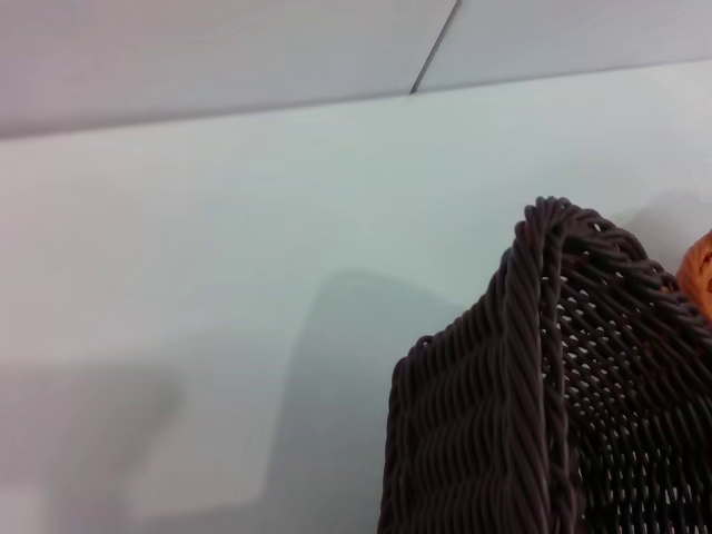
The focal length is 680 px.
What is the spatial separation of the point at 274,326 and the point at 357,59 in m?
0.196

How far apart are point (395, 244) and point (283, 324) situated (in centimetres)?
9.8

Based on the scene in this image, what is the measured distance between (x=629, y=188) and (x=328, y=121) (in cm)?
24.3

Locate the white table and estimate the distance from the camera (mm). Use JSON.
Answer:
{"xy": [224, 279], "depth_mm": 385}

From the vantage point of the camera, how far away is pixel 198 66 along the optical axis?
1.314 feet

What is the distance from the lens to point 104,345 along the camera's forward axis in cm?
34.6

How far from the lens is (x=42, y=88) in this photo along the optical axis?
0.370 metres

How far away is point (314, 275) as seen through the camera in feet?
1.327

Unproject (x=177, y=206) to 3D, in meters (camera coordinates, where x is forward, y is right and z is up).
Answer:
(0.402, -0.101, 0.038)

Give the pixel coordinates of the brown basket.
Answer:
[534,389]

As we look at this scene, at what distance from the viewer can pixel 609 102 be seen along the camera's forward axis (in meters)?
0.584

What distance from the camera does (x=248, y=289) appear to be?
1.268ft

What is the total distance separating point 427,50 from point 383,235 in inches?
5.63

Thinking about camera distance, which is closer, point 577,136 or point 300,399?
point 300,399

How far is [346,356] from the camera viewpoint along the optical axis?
0.382m

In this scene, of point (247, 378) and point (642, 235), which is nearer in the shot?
point (247, 378)

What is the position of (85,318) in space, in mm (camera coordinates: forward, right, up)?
(350, -135, -25)

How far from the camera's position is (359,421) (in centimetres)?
36.4
